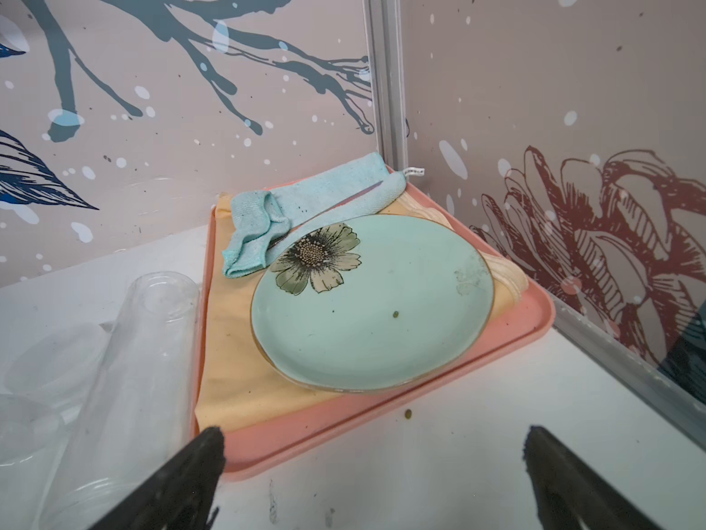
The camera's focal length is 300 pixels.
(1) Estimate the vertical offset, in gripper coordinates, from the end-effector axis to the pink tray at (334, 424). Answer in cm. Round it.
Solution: down: 8 centimetres
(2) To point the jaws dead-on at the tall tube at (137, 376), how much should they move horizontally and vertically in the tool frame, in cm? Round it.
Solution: left: 19 centimetres; down: 9 centimetres
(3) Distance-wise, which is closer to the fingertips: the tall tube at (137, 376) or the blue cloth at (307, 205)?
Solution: the tall tube
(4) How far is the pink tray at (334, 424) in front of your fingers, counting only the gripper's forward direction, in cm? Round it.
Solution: 7 centimetres
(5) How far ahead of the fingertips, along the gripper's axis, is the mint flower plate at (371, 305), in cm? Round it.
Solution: 15 centimetres
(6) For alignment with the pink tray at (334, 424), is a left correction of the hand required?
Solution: yes
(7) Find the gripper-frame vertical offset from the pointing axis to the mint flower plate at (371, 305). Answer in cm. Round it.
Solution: down: 5 centimetres
